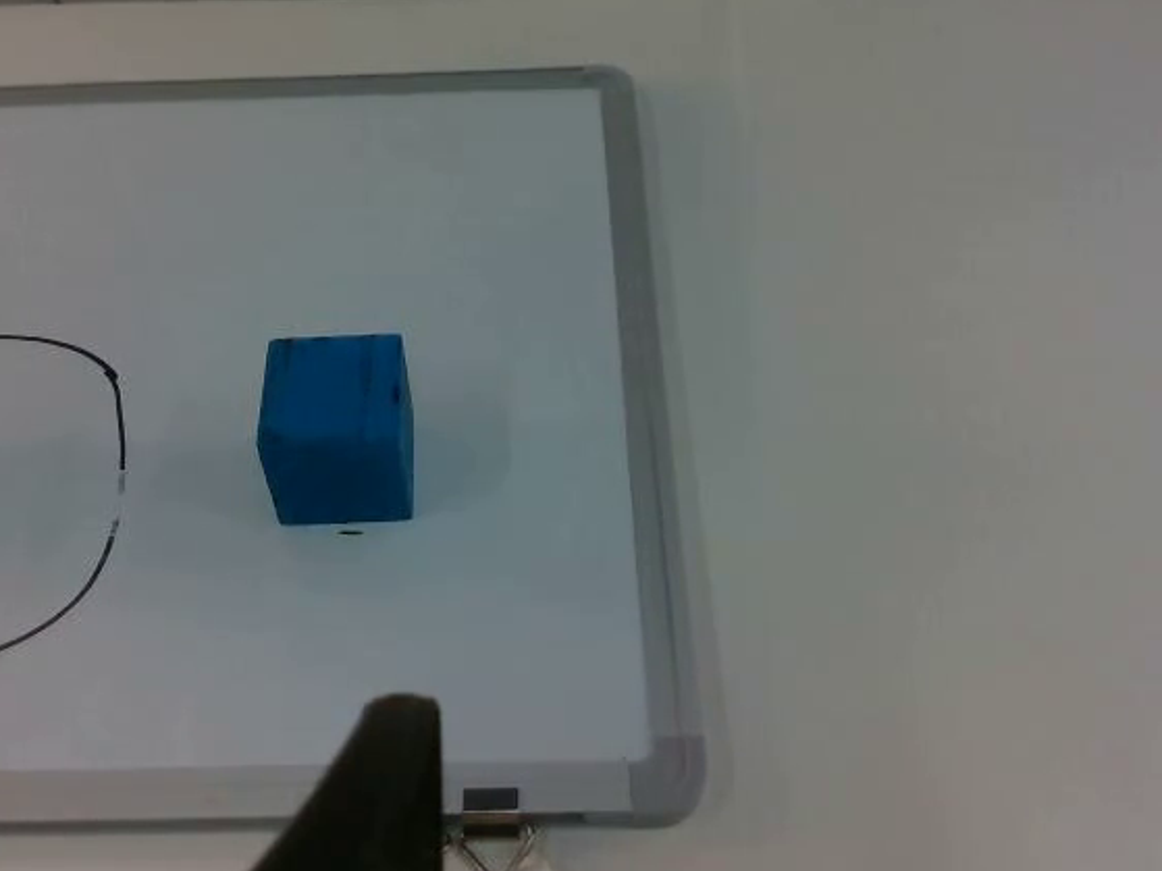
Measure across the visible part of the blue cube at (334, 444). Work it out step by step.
Real size ≈ 6.8 cm
Opposite edges: (330, 338), (338, 525)
Size in the image = sqrt((338 - 330)^2 + (525 - 338)^2) = 187 px
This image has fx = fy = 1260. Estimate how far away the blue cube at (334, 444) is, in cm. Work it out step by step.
Depth = focal length * real size / size in the image = 1260 * 6.8 / 187 = 45.8 cm
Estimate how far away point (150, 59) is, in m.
0.671
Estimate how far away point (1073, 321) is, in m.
0.513
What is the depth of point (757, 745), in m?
0.405
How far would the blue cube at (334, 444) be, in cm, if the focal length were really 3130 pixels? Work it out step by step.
Depth = focal length * real size / size in the image = 3130 * 6.8 / 187 = 113.8 cm
